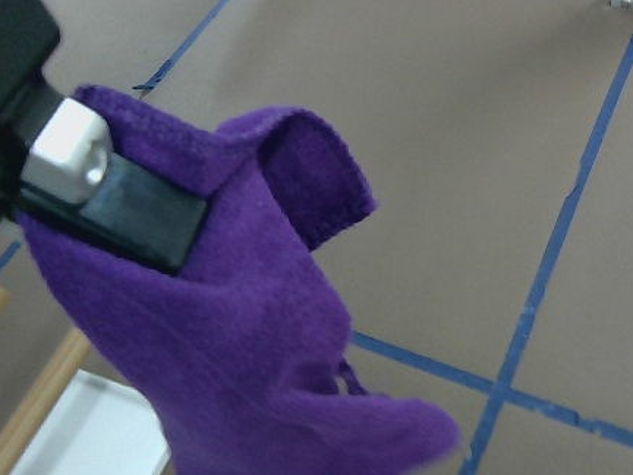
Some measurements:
Input: Estimate the distance between the camera and pixel [175, 298]. Give it in inches. Leave out the unit.
Output: 7.6
Input: Let me know the depth of pixel [72, 293]. Give it in inches. Leave out the unit.
Output: 7.6
Input: Which sits closer to the camera, pixel [362, 320] or pixel [280, 27], in this frame?
Output: pixel [362, 320]
Input: What's the camera depth reading for pixel [471, 422]? Give it in inches. Leave out the unit.
Output: 15.9
Input: Which is nearer to us in this shot, pixel [372, 62] or pixel [93, 125]?
Output: pixel [93, 125]
